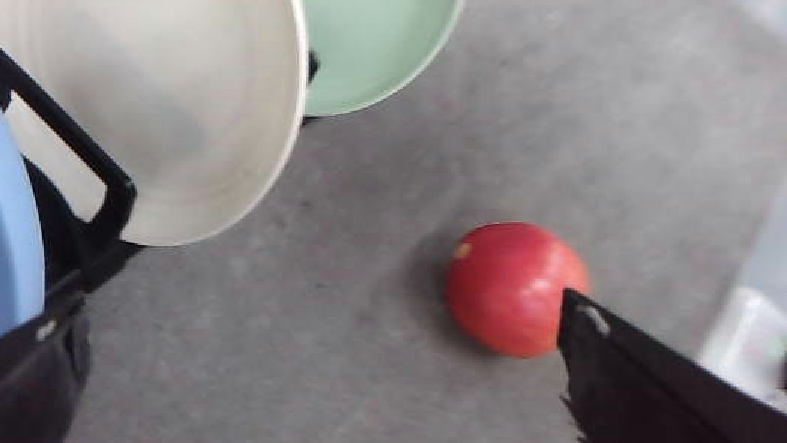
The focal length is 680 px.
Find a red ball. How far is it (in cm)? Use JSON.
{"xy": [511, 269], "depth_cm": 40.5}
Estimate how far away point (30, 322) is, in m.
0.110
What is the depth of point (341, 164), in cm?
54.1
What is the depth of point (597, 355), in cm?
10.8
